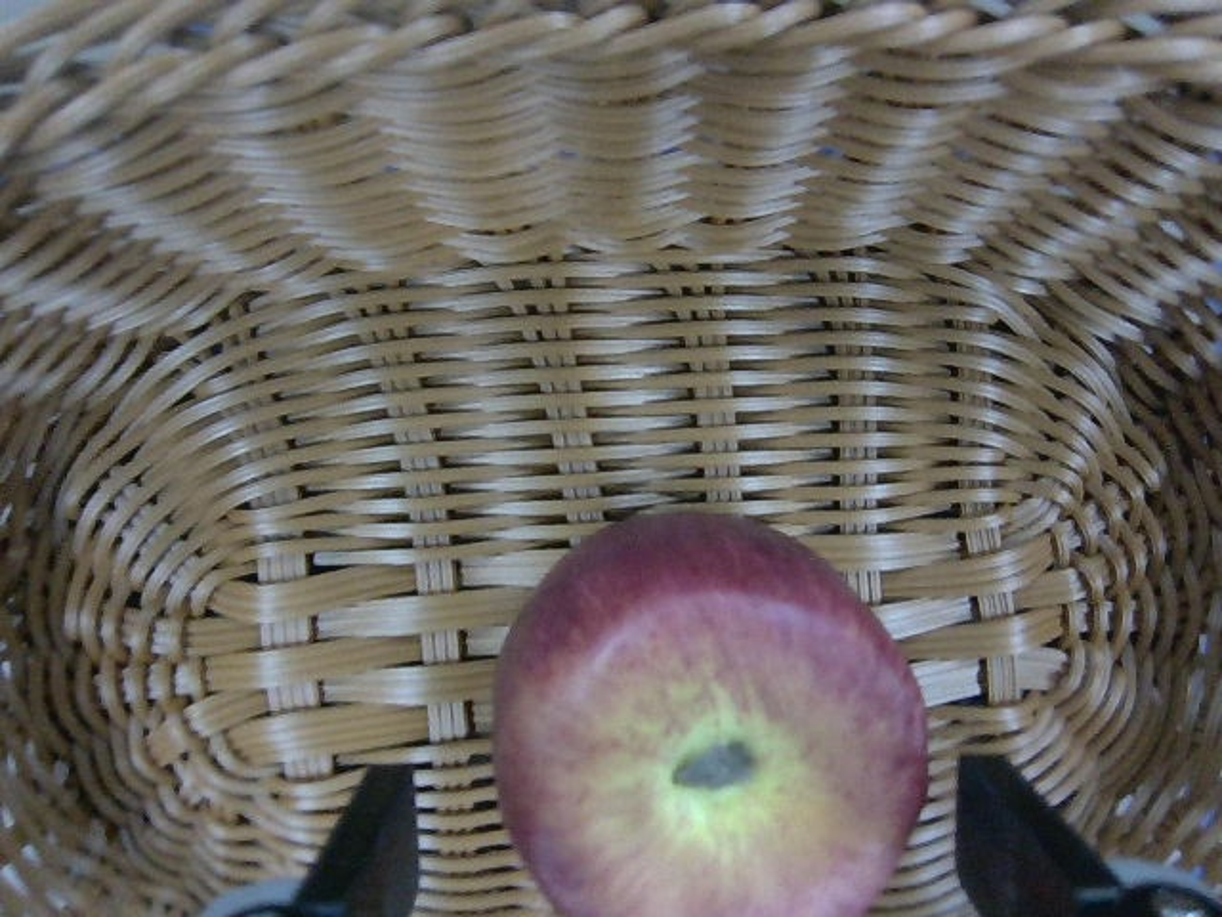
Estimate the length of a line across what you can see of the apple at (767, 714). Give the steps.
Actual size ~ 6.6 cm
Opposite edges: (495, 714), (923, 714)
Size in the image = 923 - 495 = 428 px
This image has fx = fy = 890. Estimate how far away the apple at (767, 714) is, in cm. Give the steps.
Distance = focal length * actual size / size in the image = 890 * 6.6 / 428 = 13.7 cm
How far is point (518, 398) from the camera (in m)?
0.186
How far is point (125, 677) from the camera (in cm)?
19.0
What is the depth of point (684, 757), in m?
0.129
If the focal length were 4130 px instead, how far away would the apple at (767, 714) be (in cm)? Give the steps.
Distance = focal length * actual size / size in the image = 4130 * 6.6 / 428 = 63.7 cm
